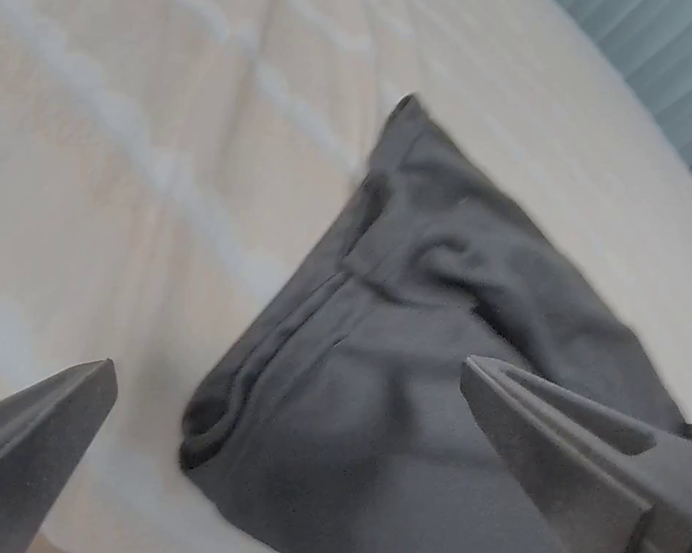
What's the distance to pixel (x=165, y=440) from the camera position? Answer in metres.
About 0.101 metres.
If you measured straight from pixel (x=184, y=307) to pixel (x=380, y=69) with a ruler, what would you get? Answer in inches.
~7.3 inches
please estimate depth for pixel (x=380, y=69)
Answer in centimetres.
Close to 21.1 centimetres.
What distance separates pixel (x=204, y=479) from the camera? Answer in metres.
Roughly 0.097 metres.
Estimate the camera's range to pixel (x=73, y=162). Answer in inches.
4.0 inches or so.
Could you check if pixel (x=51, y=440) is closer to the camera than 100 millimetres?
Yes.
